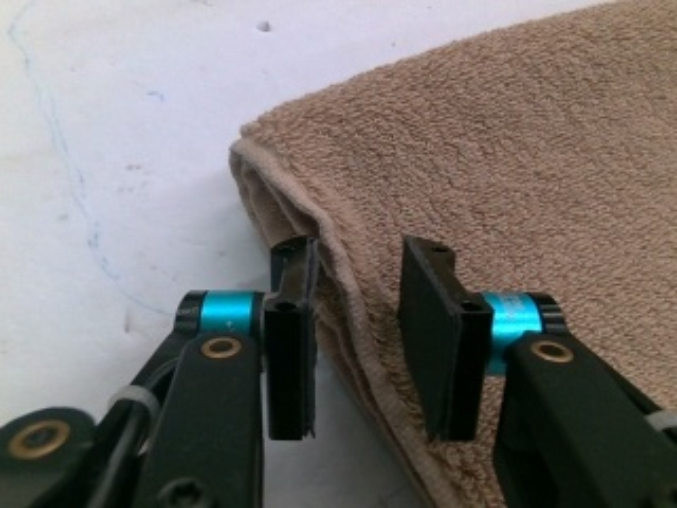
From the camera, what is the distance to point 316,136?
0.339 ft

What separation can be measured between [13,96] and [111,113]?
3.5 cm

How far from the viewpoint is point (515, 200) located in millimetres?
121

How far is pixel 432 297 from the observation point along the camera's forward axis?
82mm

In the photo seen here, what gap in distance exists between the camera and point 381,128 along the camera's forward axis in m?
0.11

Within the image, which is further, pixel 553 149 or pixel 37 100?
pixel 37 100

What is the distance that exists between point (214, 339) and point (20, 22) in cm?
18.4

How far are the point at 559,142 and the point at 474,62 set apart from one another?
34mm

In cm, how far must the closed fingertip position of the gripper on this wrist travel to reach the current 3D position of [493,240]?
3.6

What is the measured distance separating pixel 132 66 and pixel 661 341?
0.620ft

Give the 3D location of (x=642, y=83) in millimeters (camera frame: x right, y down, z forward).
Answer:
(92, -52, 143)

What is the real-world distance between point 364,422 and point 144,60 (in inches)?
6.04

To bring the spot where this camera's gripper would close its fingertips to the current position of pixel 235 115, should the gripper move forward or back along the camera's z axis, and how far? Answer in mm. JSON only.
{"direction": "forward", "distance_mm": 48}

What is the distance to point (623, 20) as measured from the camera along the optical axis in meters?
0.14

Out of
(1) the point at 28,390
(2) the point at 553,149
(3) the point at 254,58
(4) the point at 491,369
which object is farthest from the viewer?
(3) the point at 254,58

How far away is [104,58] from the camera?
170 millimetres

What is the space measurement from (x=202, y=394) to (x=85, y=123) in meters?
0.13

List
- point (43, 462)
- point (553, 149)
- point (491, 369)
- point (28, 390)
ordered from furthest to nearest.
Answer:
1. point (553, 149)
2. point (28, 390)
3. point (491, 369)
4. point (43, 462)

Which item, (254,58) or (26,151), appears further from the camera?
(254,58)

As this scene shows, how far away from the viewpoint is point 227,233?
0.14 metres

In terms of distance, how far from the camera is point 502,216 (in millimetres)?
118

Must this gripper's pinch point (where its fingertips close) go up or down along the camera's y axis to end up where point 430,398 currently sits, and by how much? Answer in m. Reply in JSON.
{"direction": "down", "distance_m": 0.018}

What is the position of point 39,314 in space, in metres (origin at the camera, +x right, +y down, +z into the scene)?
(-0.079, 0.016, 0.116)

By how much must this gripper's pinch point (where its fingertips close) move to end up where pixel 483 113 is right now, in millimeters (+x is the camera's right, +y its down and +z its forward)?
(34, -44, 6)

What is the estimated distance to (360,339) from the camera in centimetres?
9.1

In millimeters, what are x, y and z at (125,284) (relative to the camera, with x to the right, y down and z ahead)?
(-59, 8, 123)

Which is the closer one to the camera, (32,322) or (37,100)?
(32,322)
